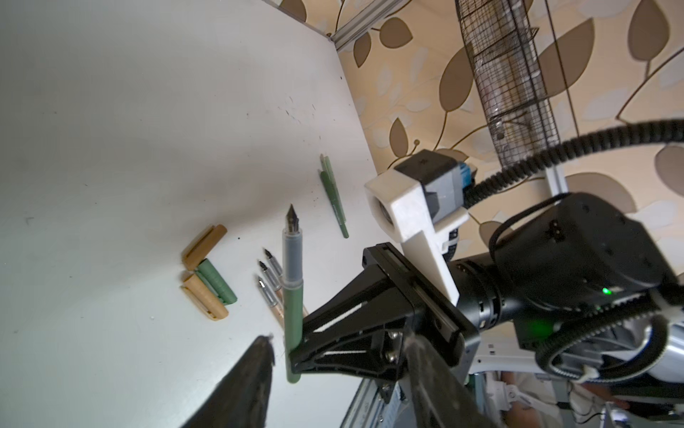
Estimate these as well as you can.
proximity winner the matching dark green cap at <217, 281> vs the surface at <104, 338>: the surface at <104, 338>
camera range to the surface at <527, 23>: 52 centimetres
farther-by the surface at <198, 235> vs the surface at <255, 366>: 20 centimetres
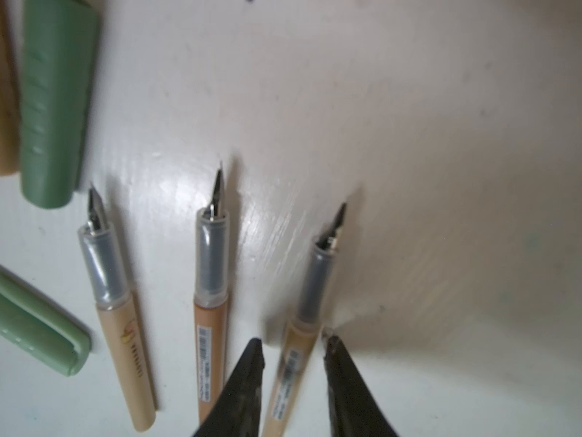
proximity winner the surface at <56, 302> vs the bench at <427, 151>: the bench at <427, 151>
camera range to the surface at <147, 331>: 11 centimetres
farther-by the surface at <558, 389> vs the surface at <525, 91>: 3 centimetres
